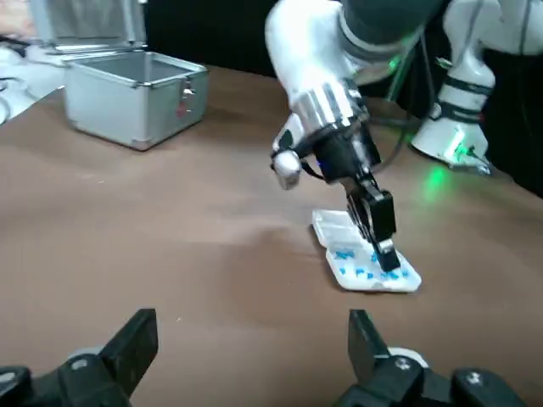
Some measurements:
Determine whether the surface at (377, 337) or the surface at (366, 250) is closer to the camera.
surface at (377, 337)
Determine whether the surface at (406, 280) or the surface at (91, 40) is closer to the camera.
surface at (406, 280)
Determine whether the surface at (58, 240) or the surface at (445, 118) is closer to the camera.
surface at (58, 240)
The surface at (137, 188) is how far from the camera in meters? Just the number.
0.483
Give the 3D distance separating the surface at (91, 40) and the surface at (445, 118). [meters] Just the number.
0.845
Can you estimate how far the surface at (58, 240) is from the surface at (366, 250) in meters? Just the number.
0.378
